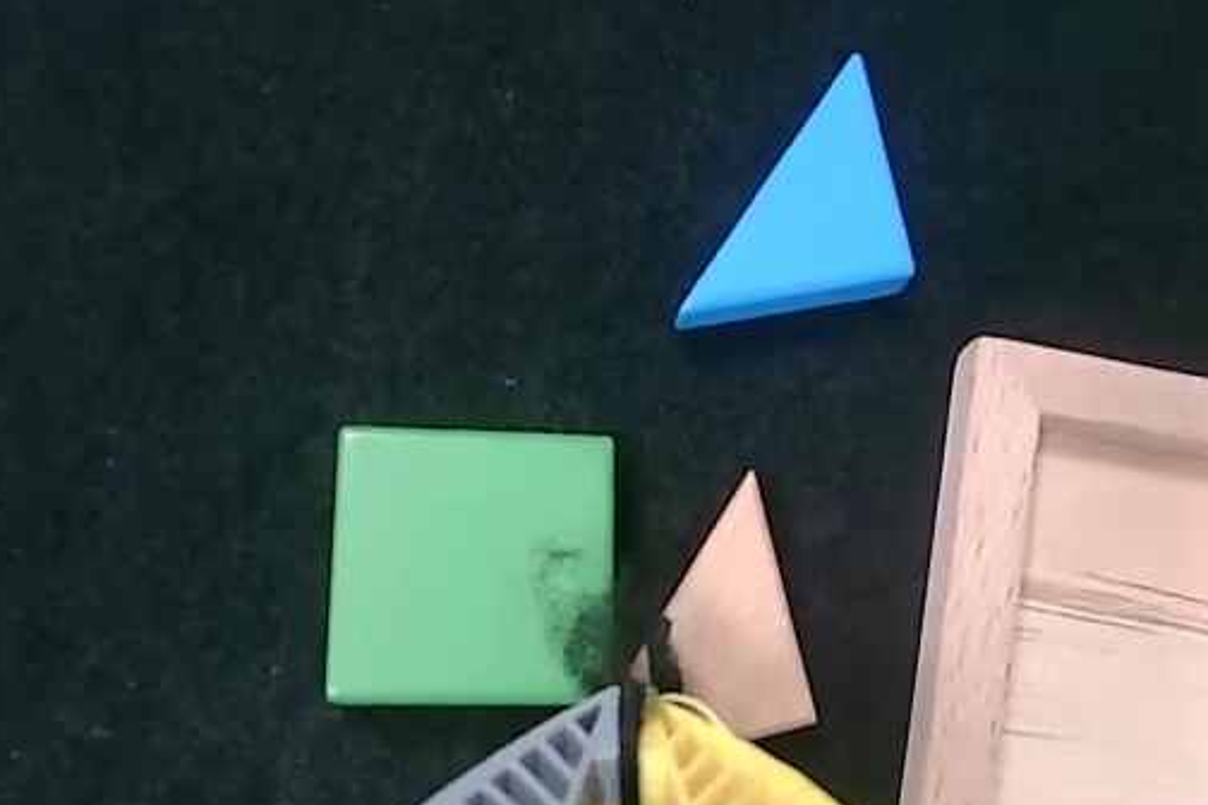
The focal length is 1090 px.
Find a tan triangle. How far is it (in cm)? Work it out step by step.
Position in the image: (737, 619)
Edge pixels: (660, 628), (784, 597)
Span in the image = √((784 − 660)² + (628 − 597)²) = 128 px
Real span ≈ 1.7 cm
Depth = focal length × real span / span in the image = 1090 × 1.7 / 128 = 14.5 cm
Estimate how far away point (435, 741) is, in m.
0.141
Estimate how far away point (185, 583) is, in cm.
14.1
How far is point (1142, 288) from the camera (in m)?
0.160
